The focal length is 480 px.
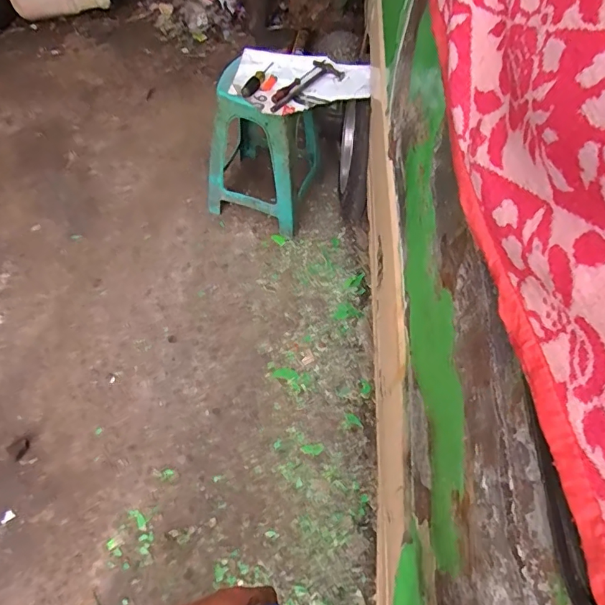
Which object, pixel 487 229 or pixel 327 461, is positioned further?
pixel 327 461

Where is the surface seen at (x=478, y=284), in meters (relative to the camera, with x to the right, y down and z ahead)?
(0.184, -0.019, 0.498)

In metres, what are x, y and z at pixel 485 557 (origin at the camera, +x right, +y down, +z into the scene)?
(0.163, 0.227, 0.424)

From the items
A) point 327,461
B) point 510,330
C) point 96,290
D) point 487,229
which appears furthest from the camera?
point 96,290

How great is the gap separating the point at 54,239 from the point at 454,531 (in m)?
1.586

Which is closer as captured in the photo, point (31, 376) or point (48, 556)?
point (48, 556)

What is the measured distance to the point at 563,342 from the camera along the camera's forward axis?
35.7cm

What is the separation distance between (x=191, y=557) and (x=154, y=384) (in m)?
0.466

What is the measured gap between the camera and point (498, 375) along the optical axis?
17.35 inches

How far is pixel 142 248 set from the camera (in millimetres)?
1615

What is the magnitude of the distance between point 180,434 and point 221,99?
0.940m

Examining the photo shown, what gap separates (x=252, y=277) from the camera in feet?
5.099

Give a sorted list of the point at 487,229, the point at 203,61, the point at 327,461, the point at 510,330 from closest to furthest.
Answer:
the point at 510,330
the point at 487,229
the point at 327,461
the point at 203,61

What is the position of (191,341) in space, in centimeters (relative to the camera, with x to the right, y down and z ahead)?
(-33.7, 11.8, 144.4)

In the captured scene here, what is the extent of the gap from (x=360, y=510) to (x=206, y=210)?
109.5 centimetres

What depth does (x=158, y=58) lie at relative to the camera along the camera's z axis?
2.124m

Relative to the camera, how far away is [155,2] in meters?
2.246

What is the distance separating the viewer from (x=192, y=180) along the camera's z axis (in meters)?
1.725

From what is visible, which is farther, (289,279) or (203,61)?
(203,61)

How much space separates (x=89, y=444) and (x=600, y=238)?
1.291 metres

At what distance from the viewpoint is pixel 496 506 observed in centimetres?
41.7

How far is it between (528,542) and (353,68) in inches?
50.94

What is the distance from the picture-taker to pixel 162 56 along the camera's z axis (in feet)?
6.962
